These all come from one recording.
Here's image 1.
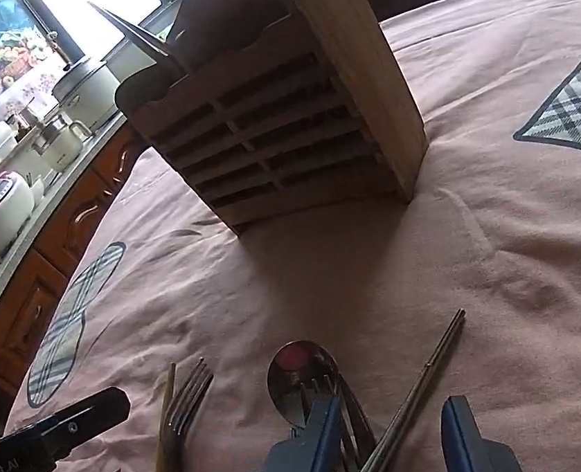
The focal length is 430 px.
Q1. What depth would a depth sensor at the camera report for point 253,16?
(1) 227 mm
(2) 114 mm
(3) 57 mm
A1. 1

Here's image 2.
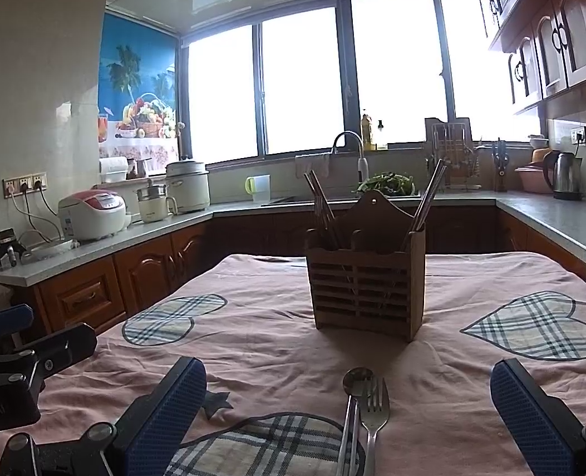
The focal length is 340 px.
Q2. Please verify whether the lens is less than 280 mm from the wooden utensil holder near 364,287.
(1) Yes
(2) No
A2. 2

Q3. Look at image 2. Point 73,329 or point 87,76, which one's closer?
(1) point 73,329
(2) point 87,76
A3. 1

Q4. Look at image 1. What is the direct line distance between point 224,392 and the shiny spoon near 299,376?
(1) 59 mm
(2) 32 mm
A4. 1

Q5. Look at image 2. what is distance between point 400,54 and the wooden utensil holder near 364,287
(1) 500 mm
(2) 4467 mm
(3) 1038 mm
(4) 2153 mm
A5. 4

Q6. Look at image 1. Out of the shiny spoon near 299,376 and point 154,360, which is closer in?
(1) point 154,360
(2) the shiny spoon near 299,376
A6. 2

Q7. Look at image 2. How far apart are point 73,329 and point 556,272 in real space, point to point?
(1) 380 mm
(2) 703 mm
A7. 2

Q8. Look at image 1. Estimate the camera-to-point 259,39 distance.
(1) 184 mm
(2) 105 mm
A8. 1

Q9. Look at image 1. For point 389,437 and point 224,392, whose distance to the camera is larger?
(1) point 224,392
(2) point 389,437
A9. 1

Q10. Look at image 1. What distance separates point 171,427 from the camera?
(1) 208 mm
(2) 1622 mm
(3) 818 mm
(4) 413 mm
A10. 1

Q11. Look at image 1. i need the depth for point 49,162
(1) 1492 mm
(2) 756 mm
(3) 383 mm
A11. 1

